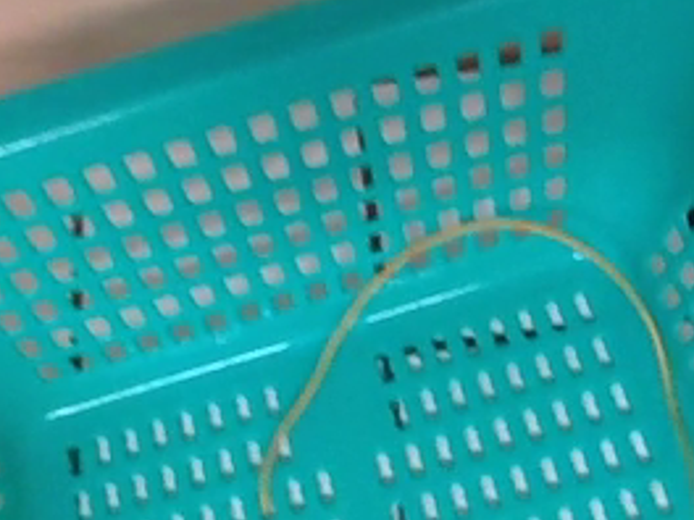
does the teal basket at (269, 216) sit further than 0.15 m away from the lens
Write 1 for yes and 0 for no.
1

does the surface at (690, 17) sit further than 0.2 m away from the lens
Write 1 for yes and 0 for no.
1

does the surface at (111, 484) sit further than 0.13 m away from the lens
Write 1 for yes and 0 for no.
1

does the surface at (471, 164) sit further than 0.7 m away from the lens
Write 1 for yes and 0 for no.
0

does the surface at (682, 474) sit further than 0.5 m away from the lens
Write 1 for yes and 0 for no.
0

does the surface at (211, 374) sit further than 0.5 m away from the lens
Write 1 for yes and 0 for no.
0

